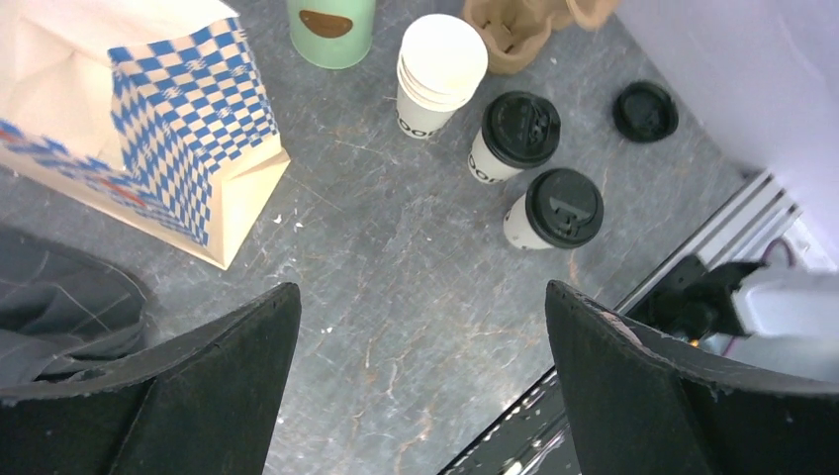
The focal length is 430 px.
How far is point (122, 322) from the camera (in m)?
0.441
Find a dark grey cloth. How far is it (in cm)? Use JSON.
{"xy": [71, 301], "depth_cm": 41.6}
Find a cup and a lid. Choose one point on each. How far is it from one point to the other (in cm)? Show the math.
Cup: at (554, 217), depth ≈ 44.9 cm
Lid: at (519, 128), depth ≈ 46.0 cm
Offset in the image plane ≈ 10.2 cm
Depth offset = 46.0 - 44.9 = 1.1 cm
Total distance = √(offset in the image plane² + depth offset²) = √(10.2² + 1.1²) = 10.3 cm
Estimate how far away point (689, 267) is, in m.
0.602
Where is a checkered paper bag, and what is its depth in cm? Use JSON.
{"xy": [138, 126], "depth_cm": 26.1}
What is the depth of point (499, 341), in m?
0.535
